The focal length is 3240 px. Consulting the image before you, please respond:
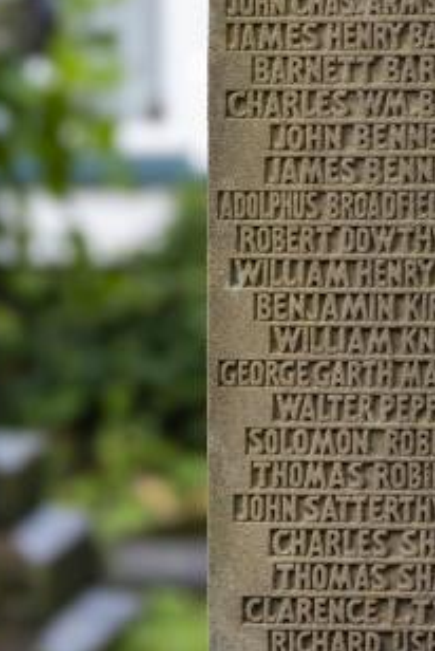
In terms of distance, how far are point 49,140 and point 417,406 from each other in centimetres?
853

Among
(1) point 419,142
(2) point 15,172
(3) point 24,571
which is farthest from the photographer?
(2) point 15,172

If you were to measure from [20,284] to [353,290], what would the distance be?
946 cm

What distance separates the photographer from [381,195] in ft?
17.8

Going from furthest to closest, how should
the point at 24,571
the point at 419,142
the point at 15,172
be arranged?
the point at 15,172, the point at 24,571, the point at 419,142

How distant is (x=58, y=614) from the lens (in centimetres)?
1154

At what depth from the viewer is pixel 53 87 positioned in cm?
1386

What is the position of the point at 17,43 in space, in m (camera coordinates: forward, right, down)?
(11.74, -0.72, -1.01)

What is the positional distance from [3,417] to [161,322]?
0.91 metres

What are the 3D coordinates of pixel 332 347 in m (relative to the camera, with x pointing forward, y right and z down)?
(5.46, 0.19, 0.04)

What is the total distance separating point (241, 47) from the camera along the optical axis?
5.48 metres

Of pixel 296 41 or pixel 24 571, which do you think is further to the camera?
pixel 24 571

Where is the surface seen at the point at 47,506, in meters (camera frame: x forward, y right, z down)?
(12.17, -0.64, 0.68)

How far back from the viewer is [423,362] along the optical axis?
17.7 ft

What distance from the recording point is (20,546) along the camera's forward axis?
11.3m

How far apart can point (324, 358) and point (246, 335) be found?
0.14 meters

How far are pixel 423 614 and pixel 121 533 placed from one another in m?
8.51

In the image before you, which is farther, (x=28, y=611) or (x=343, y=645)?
(x=28, y=611)

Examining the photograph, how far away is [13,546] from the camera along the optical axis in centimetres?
1130

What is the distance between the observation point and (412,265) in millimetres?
5412

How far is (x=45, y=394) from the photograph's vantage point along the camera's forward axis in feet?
51.8

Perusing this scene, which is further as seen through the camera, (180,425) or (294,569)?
(180,425)

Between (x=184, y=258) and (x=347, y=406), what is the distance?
10.9 meters
